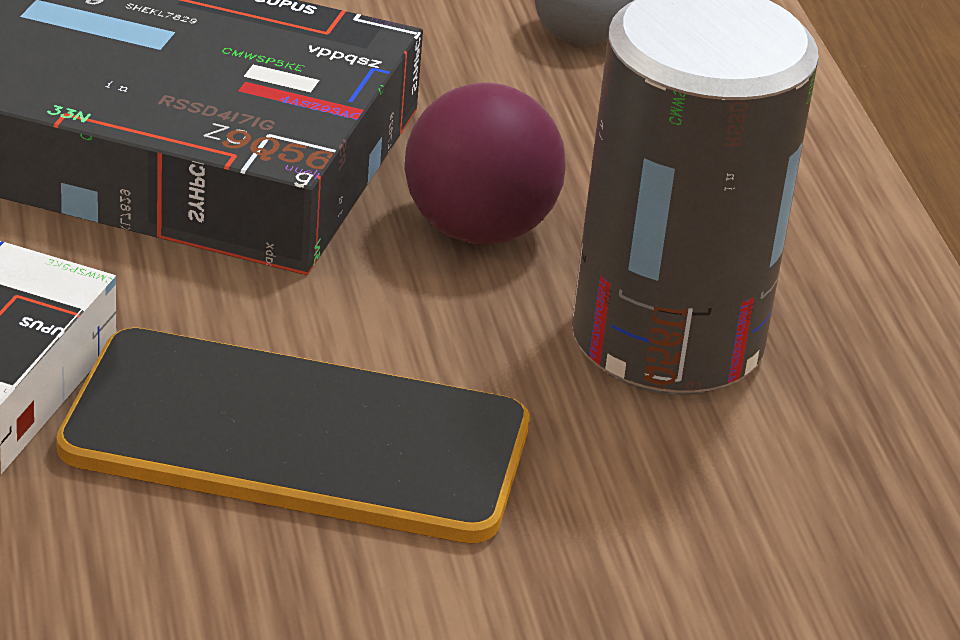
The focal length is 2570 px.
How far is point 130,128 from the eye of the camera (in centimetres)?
88.7

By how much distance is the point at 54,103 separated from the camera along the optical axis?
89.6 cm

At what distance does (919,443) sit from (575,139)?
20.3cm

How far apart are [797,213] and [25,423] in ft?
1.004

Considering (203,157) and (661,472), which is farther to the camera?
(203,157)

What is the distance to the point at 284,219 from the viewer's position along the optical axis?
2.879 feet

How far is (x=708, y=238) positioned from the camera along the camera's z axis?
2.656 feet

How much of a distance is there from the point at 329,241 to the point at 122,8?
128 millimetres

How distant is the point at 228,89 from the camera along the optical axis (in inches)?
35.95

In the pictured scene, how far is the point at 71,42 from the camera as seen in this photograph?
93.0 cm

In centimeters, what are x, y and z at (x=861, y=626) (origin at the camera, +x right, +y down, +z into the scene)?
(11.4, 9.2, 76.7)

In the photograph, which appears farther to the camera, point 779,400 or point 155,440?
point 779,400

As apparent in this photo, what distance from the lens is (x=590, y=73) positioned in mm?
1014

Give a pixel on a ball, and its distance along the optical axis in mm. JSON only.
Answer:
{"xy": [485, 163], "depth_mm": 875}

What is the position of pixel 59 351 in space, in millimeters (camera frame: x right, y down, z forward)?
(-132, 10, 807)

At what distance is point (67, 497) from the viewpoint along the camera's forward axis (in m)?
0.785

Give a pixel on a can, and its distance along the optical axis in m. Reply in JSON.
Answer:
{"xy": [691, 190], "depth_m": 0.799}

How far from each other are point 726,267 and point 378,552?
0.478 ft

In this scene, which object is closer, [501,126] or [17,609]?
[17,609]
